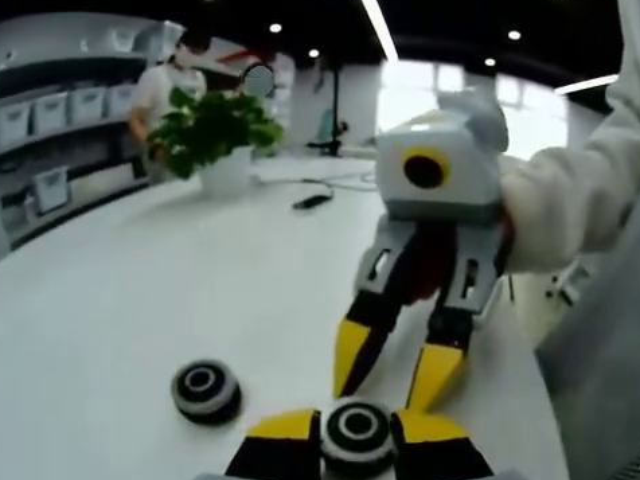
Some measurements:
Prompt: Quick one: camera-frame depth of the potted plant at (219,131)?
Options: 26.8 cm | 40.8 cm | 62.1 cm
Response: 62.1 cm

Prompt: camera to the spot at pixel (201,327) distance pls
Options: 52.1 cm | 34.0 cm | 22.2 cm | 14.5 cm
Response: 22.2 cm

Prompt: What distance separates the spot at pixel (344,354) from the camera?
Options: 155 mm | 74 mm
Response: 155 mm

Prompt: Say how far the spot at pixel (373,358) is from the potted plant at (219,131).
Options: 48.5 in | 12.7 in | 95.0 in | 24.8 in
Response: 24.8 in

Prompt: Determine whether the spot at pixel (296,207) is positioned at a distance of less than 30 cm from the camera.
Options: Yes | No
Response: No

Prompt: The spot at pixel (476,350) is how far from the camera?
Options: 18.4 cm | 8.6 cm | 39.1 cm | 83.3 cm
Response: 18.4 cm

